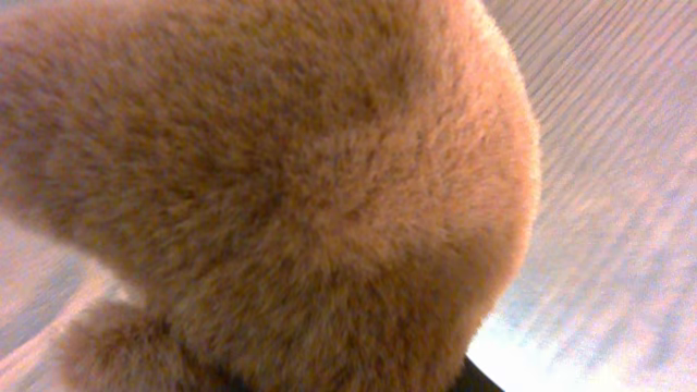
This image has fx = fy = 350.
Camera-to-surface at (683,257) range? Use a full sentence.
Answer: From the lens, the surface at (683,257) is about 15.3 cm away.
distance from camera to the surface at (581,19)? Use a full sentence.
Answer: Seen from the camera, the surface at (581,19) lies at a depth of 14.8 cm.
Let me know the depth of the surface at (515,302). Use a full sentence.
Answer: The image puts the surface at (515,302) at a depth of 14.8 cm.
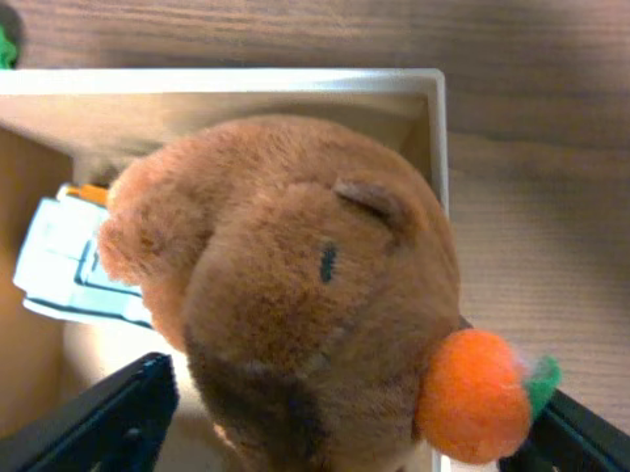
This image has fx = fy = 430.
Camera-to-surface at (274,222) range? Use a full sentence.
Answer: From the lens, the surface at (274,222) is about 9.2 cm away.
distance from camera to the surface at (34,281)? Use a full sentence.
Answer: Seen from the camera, the surface at (34,281) lies at a depth of 16.5 cm.
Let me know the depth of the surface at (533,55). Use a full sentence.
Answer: The image puts the surface at (533,55) at a depth of 23.4 cm.
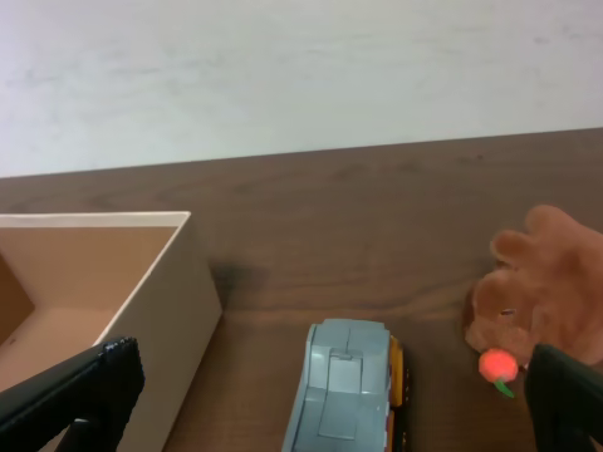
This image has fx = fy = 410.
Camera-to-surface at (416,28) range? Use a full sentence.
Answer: From the lens, the surface at (416,28) is about 51.6 cm away.
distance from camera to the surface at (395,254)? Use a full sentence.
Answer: Seen from the camera, the surface at (395,254) lies at a depth of 39.0 cm.
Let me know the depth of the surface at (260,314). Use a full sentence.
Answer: The image puts the surface at (260,314) at a depth of 34.7 cm.
